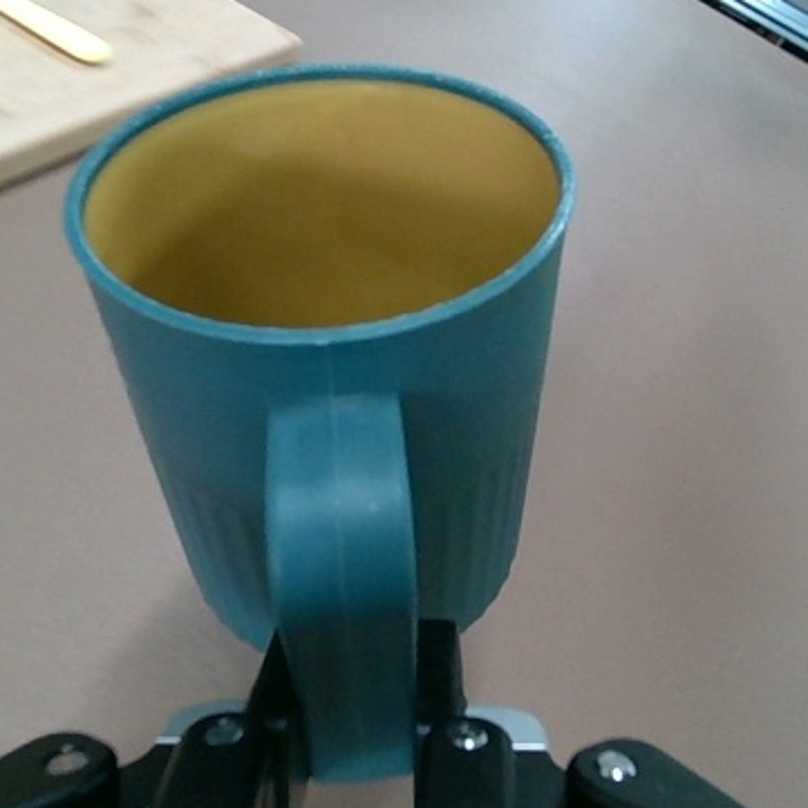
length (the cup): 10.6 centimetres.
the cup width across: 6.6 centimetres.
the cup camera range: 17.4 centimetres.
